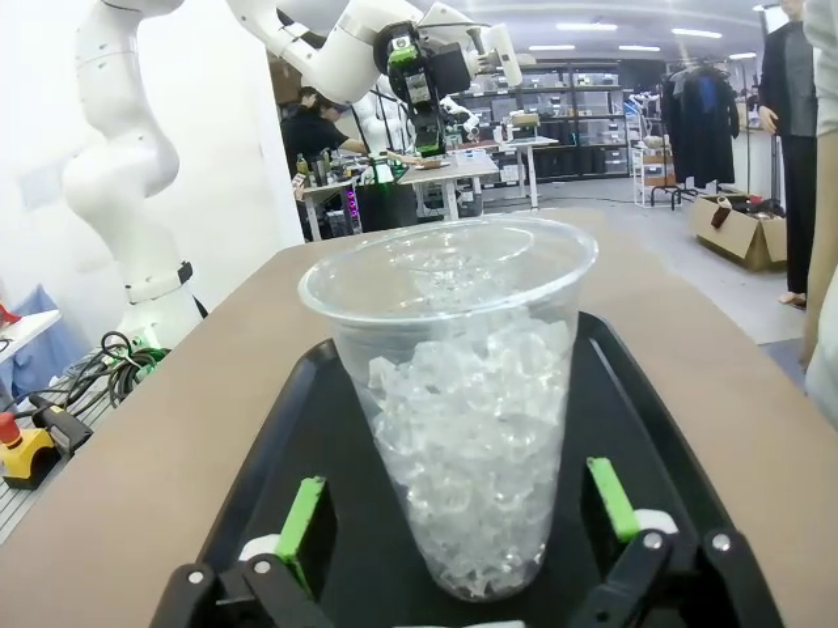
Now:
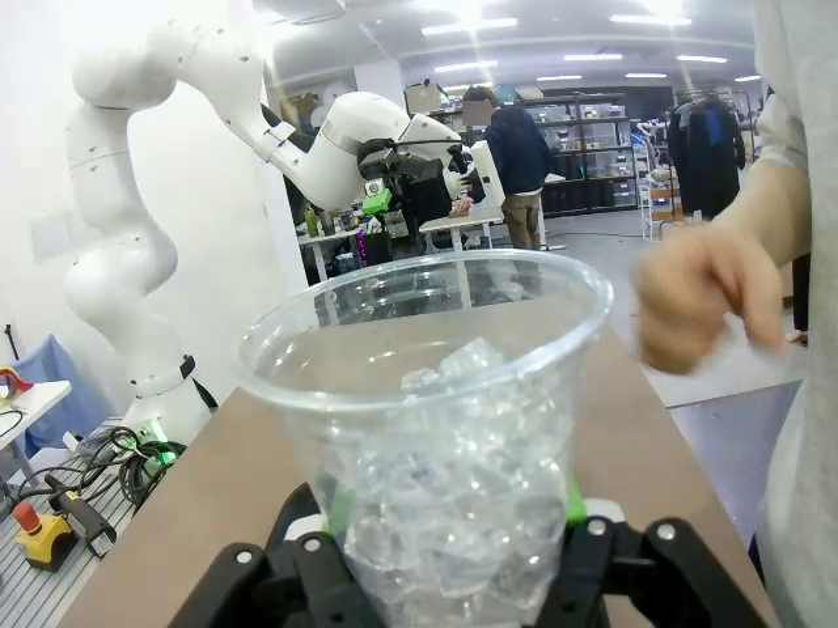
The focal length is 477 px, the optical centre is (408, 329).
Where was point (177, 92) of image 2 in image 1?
[175, 35]
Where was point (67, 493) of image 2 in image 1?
[52, 408]
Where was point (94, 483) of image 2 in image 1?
[81, 398]
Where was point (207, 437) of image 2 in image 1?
[207, 327]
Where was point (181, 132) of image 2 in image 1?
[177, 75]
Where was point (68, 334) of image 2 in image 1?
[56, 283]
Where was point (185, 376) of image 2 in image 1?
[182, 281]
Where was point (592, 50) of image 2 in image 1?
[586, 19]
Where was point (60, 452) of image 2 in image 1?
hidden
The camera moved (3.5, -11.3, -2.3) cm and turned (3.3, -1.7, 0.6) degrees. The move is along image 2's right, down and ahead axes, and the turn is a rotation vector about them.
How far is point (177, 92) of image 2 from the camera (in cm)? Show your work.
Same point in image 1: (175, 35)
Lens distortion: too large to triangulate
Depth ≈ 155.7 cm
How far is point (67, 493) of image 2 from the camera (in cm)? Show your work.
Same point in image 1: (52, 408)
Lens distortion: too large to triangulate
Depth ≈ 63.0 cm
